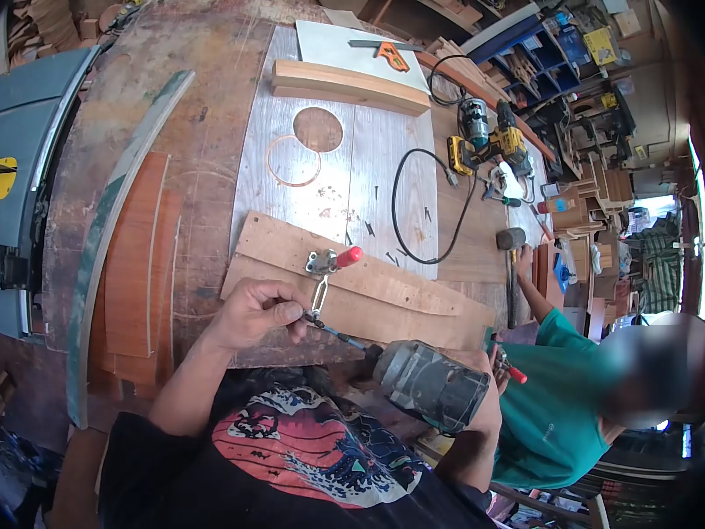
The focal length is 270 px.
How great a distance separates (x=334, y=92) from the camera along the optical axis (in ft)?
1.668

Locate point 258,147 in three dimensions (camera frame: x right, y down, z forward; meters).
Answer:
(-0.177, -0.223, 0.462)

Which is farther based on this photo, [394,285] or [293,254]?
[394,285]

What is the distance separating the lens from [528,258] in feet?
2.885

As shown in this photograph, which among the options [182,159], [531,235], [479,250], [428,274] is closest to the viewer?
[182,159]

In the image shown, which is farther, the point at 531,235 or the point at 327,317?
the point at 531,235

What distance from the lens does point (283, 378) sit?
0.503m

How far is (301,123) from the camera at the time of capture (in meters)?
0.507

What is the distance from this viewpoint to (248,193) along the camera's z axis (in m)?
0.453

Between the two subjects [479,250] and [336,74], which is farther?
[479,250]

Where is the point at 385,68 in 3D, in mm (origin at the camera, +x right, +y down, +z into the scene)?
(100, -540, 604)

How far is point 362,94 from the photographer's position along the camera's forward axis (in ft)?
1.738

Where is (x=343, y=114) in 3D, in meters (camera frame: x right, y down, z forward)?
(-0.016, -0.341, 0.550)

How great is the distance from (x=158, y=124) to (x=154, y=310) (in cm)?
30.4

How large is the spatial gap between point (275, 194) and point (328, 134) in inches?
7.35

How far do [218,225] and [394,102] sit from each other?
49.3 centimetres

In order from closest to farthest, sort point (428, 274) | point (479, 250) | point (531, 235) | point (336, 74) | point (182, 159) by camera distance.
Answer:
point (182, 159), point (336, 74), point (428, 274), point (479, 250), point (531, 235)

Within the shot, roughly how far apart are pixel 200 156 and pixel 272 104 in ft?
0.617

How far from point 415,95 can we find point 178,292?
2.255 feet

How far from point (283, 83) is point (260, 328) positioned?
464mm

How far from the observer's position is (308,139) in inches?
20.32

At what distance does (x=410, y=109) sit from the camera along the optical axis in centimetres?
61.0

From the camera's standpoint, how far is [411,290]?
1.869 ft
